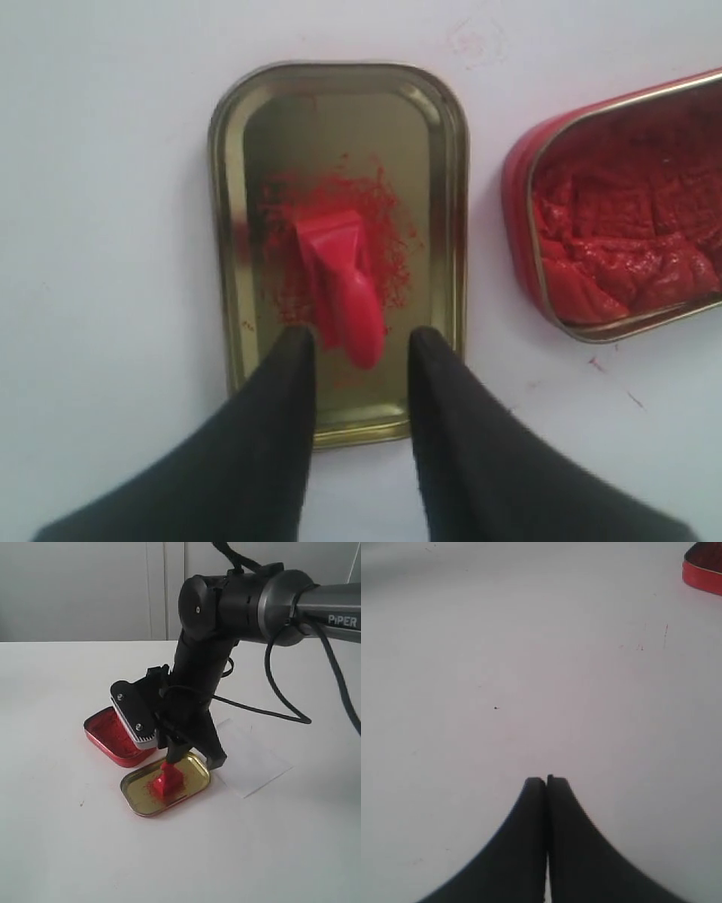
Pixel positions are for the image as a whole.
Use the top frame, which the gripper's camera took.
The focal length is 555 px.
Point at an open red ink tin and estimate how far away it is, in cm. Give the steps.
Pixel: (632, 216)
Edge pixels: (600, 104), (660, 324)
Span in pixels = √((660 - 600)² + (324 - 104)²) = 228 px
Physical span ≈ 8.8 cm
Distance = focal length · physical span / span in pixels = 555 · 8.8 / 228 = 21.4 cm
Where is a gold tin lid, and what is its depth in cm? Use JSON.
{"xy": [447, 169], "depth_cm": 20.3}
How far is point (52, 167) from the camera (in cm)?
18.0
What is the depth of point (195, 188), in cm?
18.9
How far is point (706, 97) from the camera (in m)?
0.213
